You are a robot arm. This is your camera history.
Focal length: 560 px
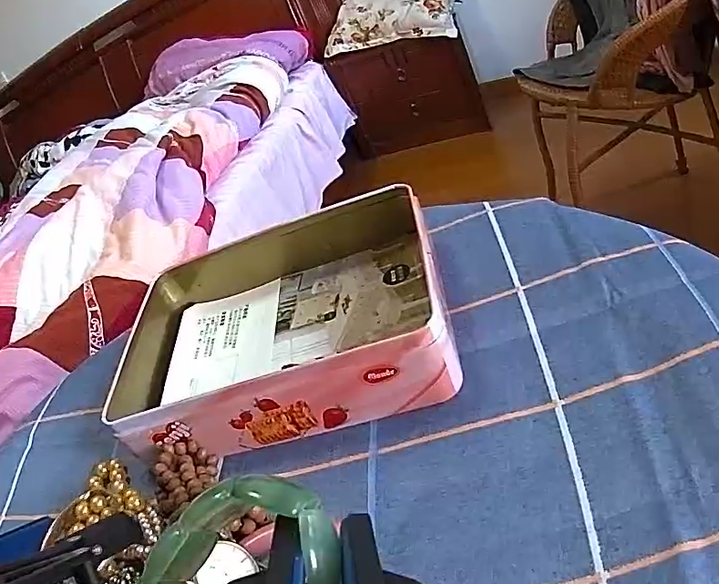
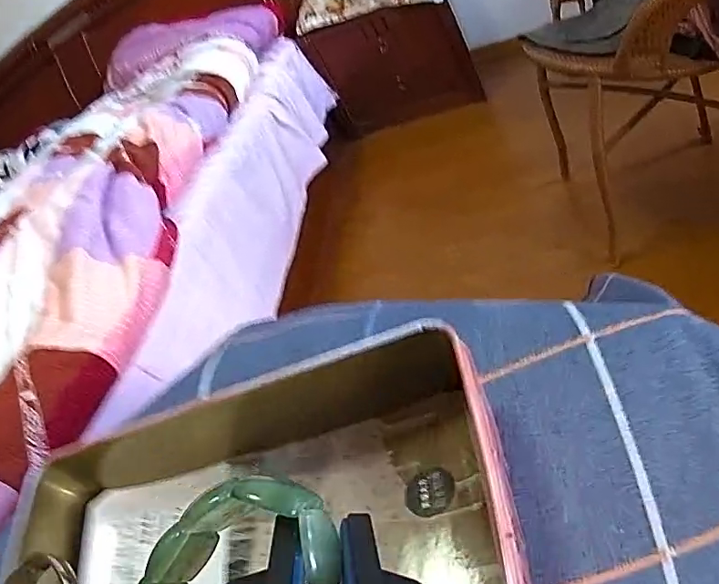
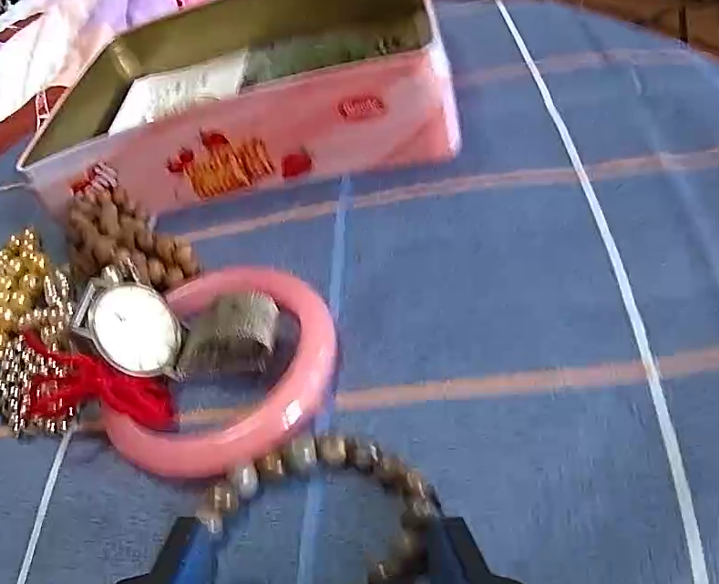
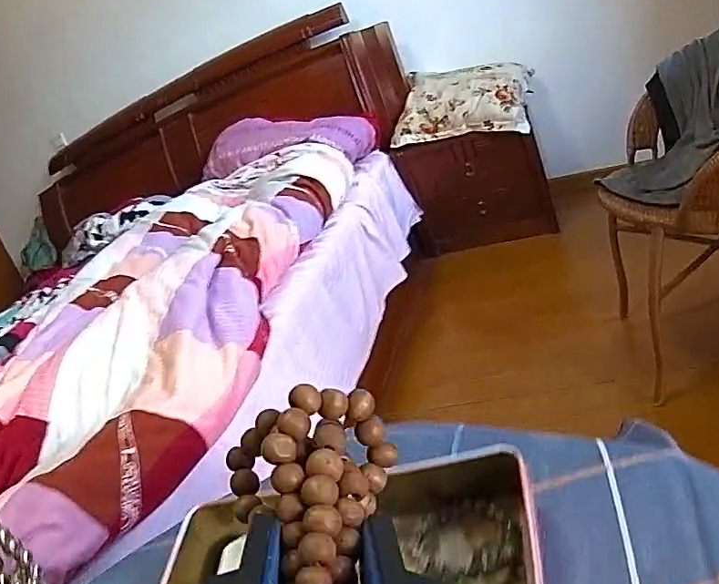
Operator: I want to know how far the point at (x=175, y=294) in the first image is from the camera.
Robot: In camera coordinates, the point at (x=175, y=294) in the first image has a depth of 16.2 inches.
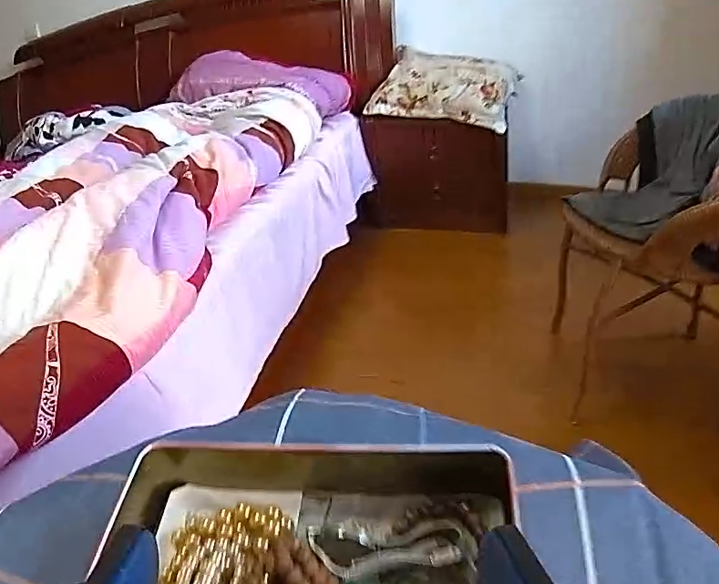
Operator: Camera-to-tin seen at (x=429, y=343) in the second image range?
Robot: The camera sees the tin seen at (x=429, y=343) in the second image at a depth of 7.1 inches.
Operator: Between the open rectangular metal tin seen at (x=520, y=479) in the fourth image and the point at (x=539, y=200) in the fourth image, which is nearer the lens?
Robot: Of the two, the point at (x=539, y=200) in the fourth image and the open rectangular metal tin seen at (x=520, y=479) in the fourth image, the one nearest the camera is the open rectangular metal tin seen at (x=520, y=479) in the fourth image.
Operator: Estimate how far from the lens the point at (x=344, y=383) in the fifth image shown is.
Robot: In camera coordinates, the point at (x=344, y=383) in the fifth image shown has a depth of 54.9 inches.
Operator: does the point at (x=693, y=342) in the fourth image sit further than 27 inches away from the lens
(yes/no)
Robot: yes
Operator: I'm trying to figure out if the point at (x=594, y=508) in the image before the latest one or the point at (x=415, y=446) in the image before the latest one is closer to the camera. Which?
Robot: When the point at (x=594, y=508) in the image before the latest one and the point at (x=415, y=446) in the image before the latest one are compared by distance to the camera, the closer is the point at (x=594, y=508) in the image before the latest one.
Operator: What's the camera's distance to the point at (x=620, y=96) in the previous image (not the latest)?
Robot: The point at (x=620, y=96) in the previous image (not the latest) appears at a camera distance of 78.6 inches.
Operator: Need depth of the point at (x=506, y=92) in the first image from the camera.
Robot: Relative to the camera, the point at (x=506, y=92) in the first image sits at a depth of 90.4 inches.
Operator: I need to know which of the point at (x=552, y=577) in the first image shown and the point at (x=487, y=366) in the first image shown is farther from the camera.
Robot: Out of the point at (x=552, y=577) in the first image shown and the point at (x=487, y=366) in the first image shown, the one further from the camera is the point at (x=487, y=366) in the first image shown.
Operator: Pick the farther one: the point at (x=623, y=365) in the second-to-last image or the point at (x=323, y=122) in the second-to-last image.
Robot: Between the point at (x=623, y=365) in the second-to-last image and the point at (x=323, y=122) in the second-to-last image, the object deeper in the scene is the point at (x=323, y=122) in the second-to-last image.
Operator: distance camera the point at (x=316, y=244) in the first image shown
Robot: In camera coordinates, the point at (x=316, y=244) in the first image shown has a depth of 15.5 inches.
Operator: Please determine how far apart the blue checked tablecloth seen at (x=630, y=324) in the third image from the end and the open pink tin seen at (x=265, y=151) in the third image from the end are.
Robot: A string stretched from the blue checked tablecloth seen at (x=630, y=324) in the third image from the end to the open pink tin seen at (x=265, y=151) in the third image from the end would measure 5.9 inches.
